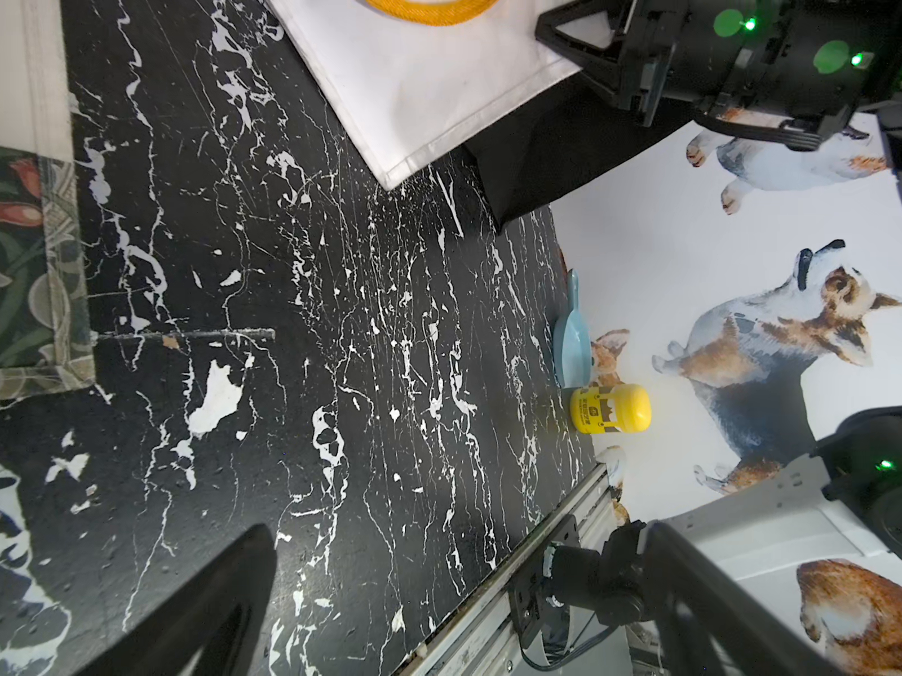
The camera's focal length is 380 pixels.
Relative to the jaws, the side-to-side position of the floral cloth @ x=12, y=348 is 18.9 cm to the left.
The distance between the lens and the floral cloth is 15.9 cm.
